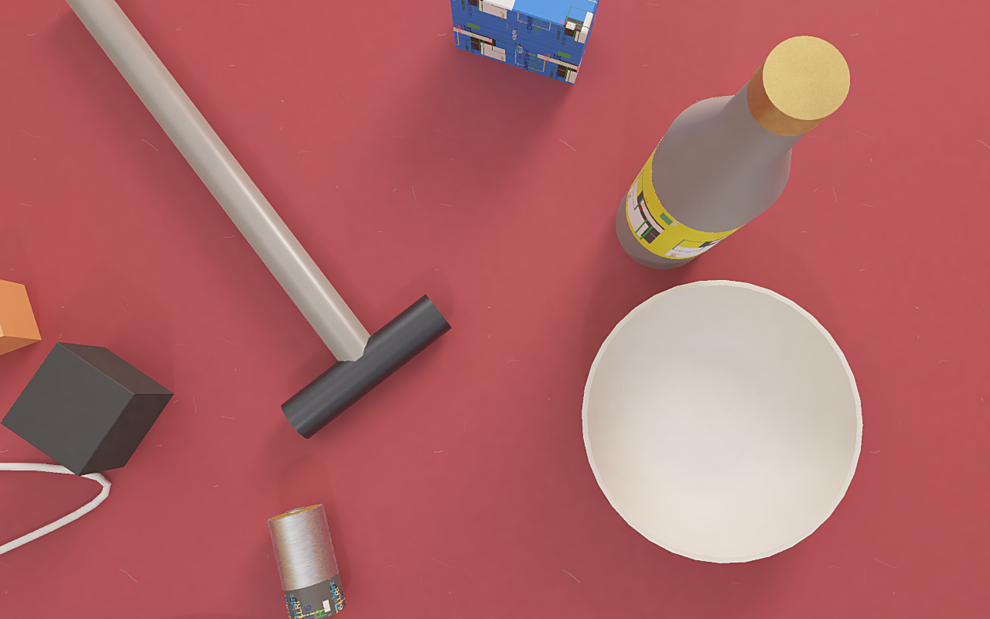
**The battery at (307, 563) — depth? Tell me briefly.**
Maybe 44 centimeters.

**How far from the camera would you say the cube at (87, 408) is? Answer in a sentence.**
Its depth is about 43 centimeters.

**Tell me how far into the scene the hammer at (267, 236) sits, measured from the camera. Answer in a sentence.**
Its depth is about 47 centimeters.

**What's the z-distance of the bottle at (729, 155) from the camera? Answer in a sentence.**
I'd say 31 centimeters.

**How far from the camera would you say the point at (752, 125) is? Answer in a sentence.**
The camera is 29 centimeters from the point at (752, 125).

